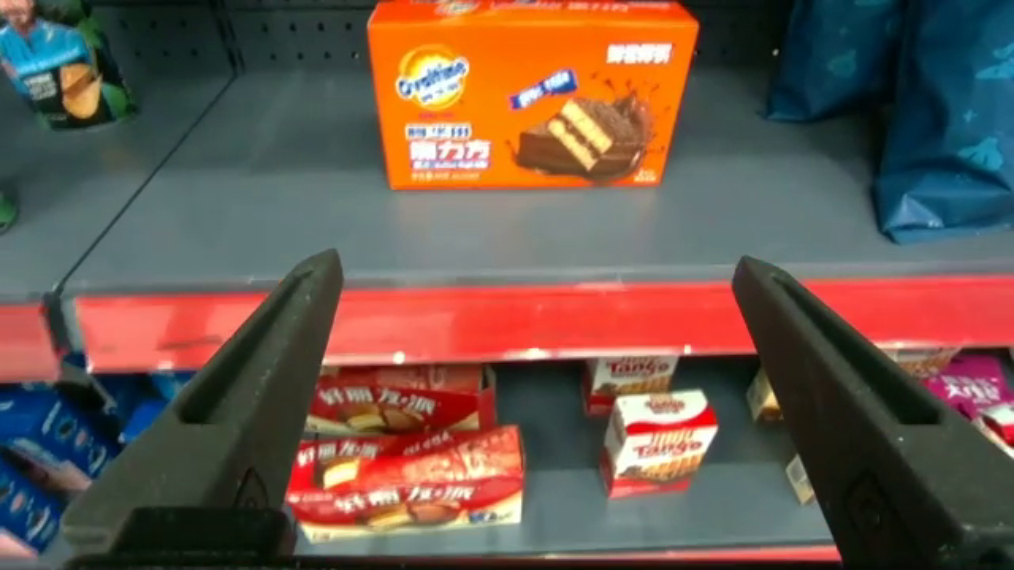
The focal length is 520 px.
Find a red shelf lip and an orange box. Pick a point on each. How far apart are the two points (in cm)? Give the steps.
Red shelf lip: pixel (29, 361), depth: about 27.4 cm
Orange box: pixel (529, 87), depth: about 29.3 cm
Difference across the image: about 30.8 cm
Depth difference = 29.3 - 27.4 = 1.9 cm
Straight-line distance = sqrt(difference across the image^2 + depth difference^2) = sqrt(30.8^2 + 1.9^2) = 30.9 cm
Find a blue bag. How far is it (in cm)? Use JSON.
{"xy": [945, 181], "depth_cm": 29.3}
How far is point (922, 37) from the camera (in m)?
0.301
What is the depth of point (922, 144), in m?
0.300
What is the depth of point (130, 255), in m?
0.290
